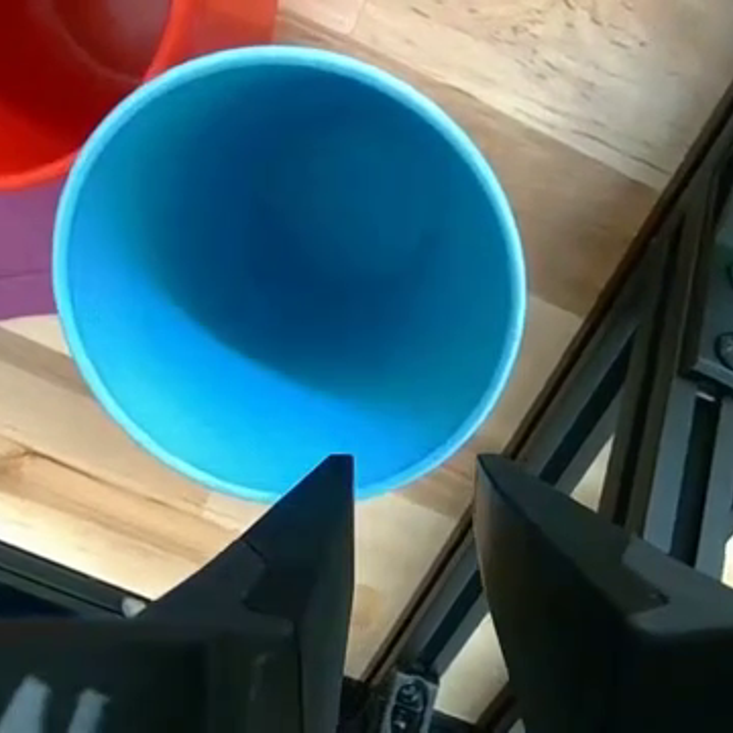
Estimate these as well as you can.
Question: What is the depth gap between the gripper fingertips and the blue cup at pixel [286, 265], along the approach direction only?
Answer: 9.9 cm

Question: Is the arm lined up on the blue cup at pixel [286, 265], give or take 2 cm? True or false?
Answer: false

